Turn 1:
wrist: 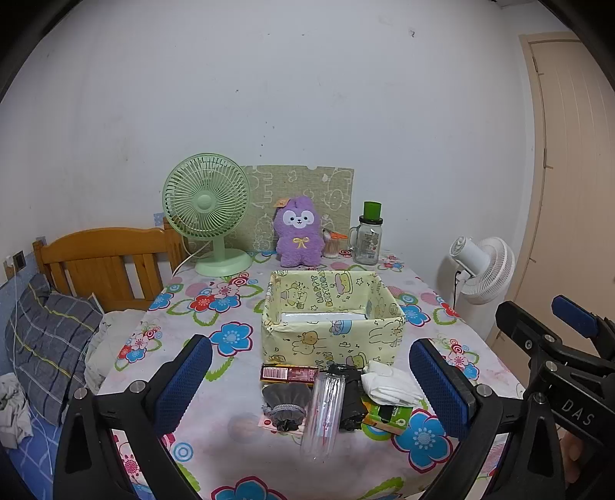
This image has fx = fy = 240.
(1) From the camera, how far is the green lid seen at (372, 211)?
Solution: 65.0 centimeters
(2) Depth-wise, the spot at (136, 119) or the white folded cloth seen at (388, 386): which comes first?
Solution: the white folded cloth seen at (388, 386)
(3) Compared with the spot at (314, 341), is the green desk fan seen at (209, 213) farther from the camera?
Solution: yes
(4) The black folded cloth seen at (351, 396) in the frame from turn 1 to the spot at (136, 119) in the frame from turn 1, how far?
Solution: 95.0 centimeters
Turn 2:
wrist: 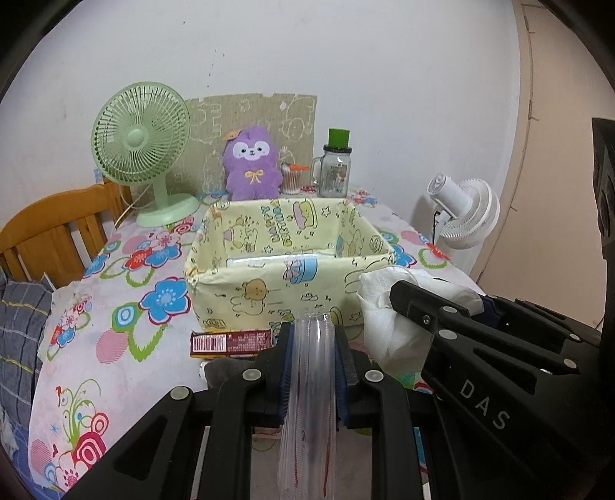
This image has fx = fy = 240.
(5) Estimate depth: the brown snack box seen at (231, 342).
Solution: 17.9 centimeters
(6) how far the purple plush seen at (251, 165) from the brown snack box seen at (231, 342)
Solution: 44.9 centimeters
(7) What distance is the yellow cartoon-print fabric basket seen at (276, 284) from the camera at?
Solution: 19.5 centimeters
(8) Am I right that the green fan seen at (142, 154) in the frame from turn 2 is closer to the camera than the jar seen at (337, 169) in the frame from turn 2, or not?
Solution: yes
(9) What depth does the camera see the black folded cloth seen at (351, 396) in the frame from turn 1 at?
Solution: 24.6 centimeters
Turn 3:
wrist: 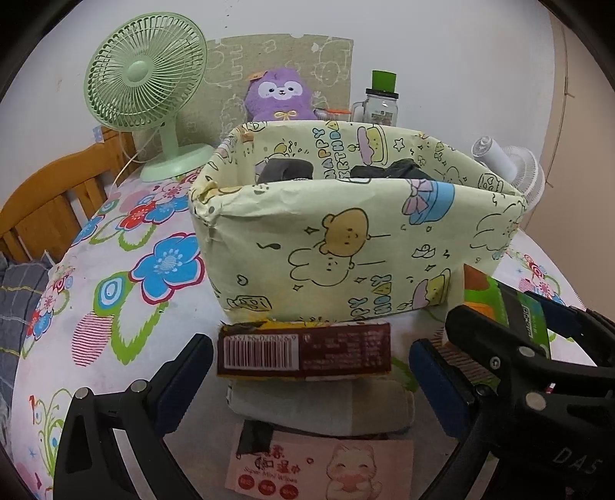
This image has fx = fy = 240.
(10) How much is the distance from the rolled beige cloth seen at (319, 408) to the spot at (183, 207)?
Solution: 27.7 centimeters
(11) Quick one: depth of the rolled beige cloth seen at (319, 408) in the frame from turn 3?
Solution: 10.0 centimeters
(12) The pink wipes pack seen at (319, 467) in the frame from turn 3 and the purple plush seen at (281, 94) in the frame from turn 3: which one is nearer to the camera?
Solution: the pink wipes pack
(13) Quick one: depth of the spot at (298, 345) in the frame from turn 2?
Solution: 9.8 centimeters
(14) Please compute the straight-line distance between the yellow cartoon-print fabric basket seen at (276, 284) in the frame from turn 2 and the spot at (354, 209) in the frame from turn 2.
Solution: 16.3 centimeters
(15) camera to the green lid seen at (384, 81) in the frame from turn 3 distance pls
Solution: 35.4 centimeters
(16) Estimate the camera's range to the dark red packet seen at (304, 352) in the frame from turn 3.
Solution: 8.7 centimeters
